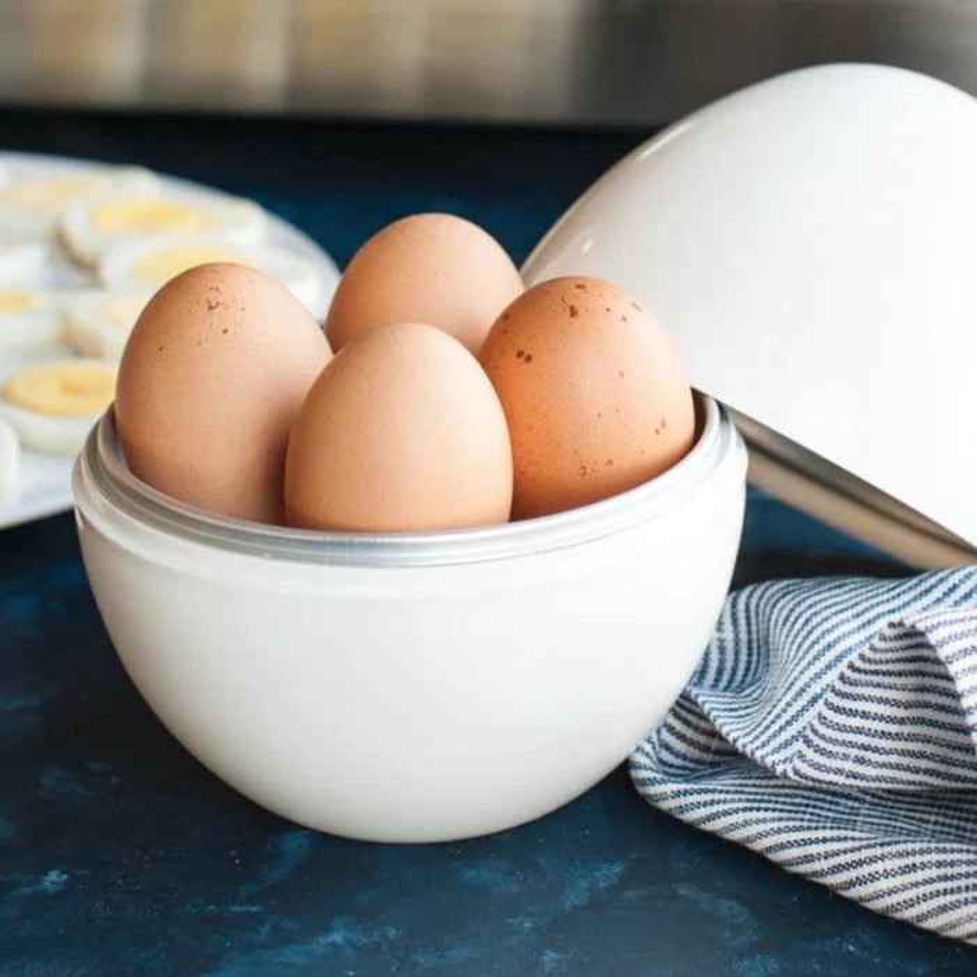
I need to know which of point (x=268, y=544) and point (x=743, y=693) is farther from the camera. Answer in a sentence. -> Out of point (x=268, y=544) and point (x=743, y=693), the one further from the camera is point (x=743, y=693).
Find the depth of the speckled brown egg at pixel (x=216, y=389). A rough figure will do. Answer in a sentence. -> Seen from the camera, the speckled brown egg at pixel (x=216, y=389) lies at a depth of 495 millimeters.
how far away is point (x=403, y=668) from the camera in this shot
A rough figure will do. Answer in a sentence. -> Relative to the camera, point (x=403, y=668) sits at a depth of 476 millimeters.
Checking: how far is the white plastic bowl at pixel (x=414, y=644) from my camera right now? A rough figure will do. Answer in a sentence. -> The z-distance from the camera to the white plastic bowl at pixel (x=414, y=644) is 474 millimeters.
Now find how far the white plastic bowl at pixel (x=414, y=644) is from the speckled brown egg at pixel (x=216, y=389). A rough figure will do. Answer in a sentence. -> The segment joining the speckled brown egg at pixel (x=216, y=389) and the white plastic bowl at pixel (x=414, y=644) has a length of 69 millimeters.
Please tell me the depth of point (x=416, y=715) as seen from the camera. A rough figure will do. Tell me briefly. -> Point (x=416, y=715) appears at a camera distance of 485 millimeters.
